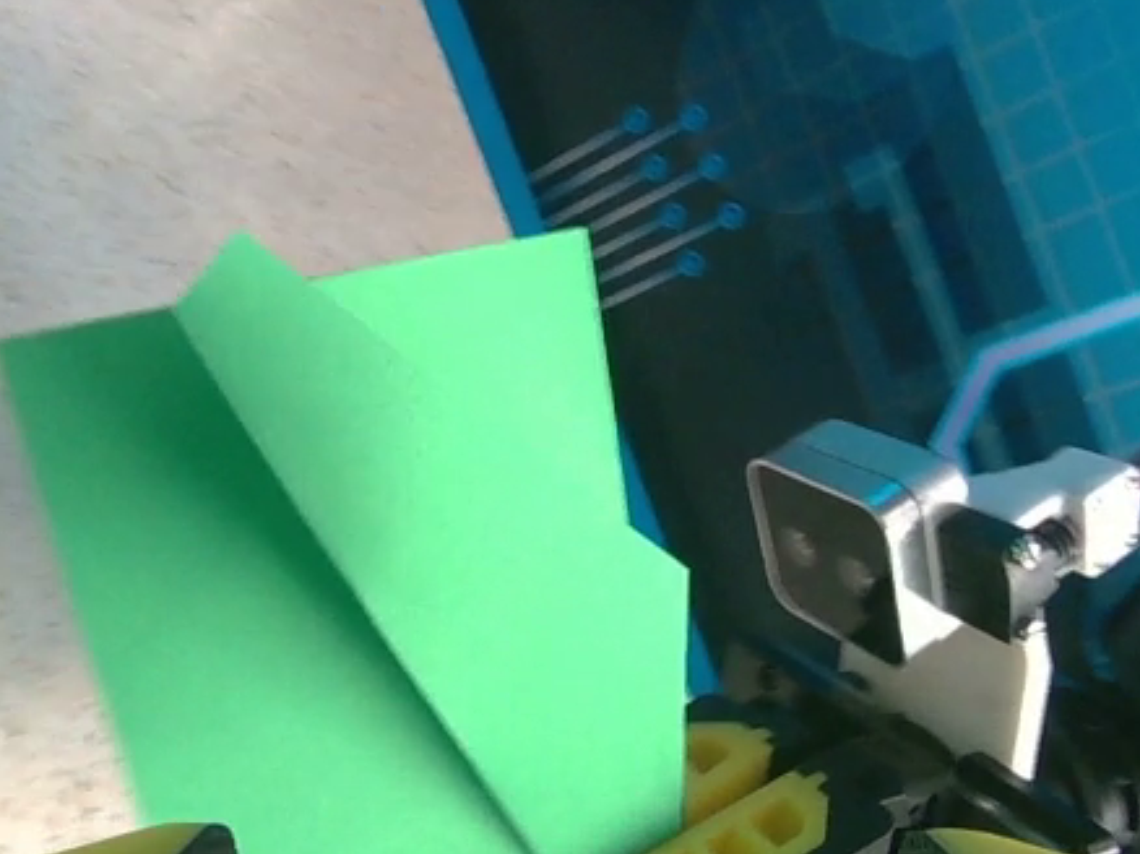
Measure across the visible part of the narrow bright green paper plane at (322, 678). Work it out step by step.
Actual size ~ 9.3 cm
Opposite edges: (121, 738), (683, 573)
Size in the image = sqrt((683 - 121)**2 + (738 - 573)**2) = 586 px
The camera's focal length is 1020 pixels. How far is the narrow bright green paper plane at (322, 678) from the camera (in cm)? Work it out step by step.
Distance from the camera = focal length * actual size / size in the image = 1020 * 9.3 / 586 = 16.2 cm
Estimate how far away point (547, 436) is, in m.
0.175
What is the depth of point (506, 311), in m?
0.168
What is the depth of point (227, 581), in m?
0.150
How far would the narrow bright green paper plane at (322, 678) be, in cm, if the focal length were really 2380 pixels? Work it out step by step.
Distance from the camera = focal length * actual size / size in the image = 2380 * 9.3 / 586 = 37.8 cm
